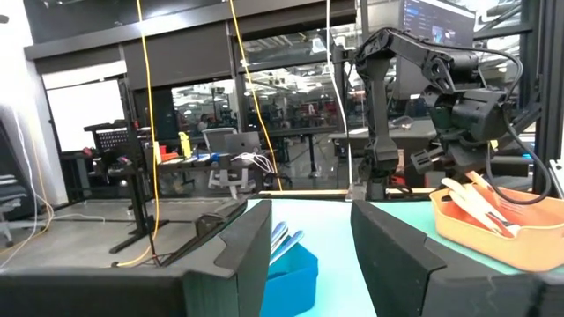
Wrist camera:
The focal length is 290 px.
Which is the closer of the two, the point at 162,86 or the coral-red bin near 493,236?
the coral-red bin near 493,236

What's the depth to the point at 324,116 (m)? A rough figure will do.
~3.68 m

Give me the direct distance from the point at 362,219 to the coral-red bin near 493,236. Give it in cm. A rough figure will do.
~47 cm

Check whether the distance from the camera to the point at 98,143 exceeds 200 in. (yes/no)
no

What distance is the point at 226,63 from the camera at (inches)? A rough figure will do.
~139 in

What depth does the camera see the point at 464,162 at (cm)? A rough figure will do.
~52 cm

